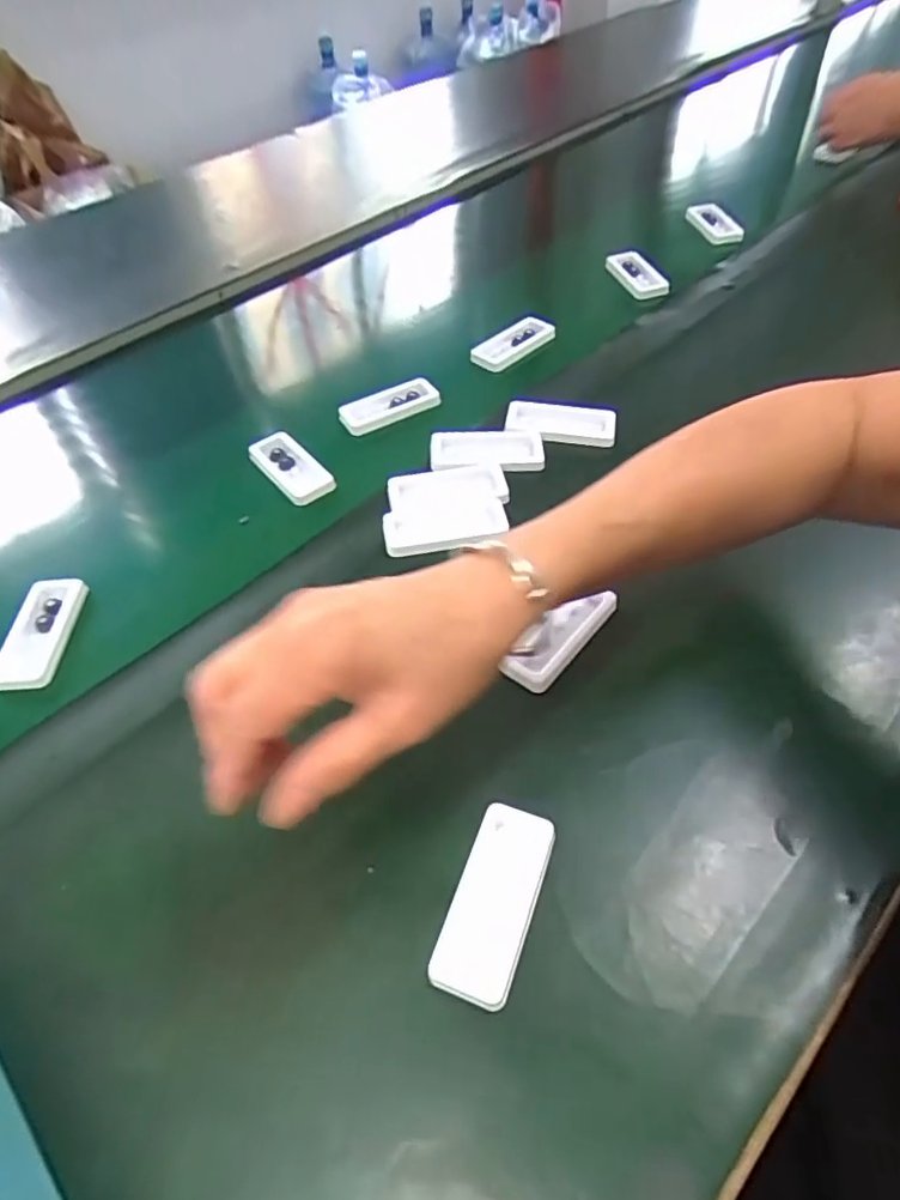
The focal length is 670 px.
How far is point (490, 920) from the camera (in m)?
0.317
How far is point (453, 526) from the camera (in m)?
0.476
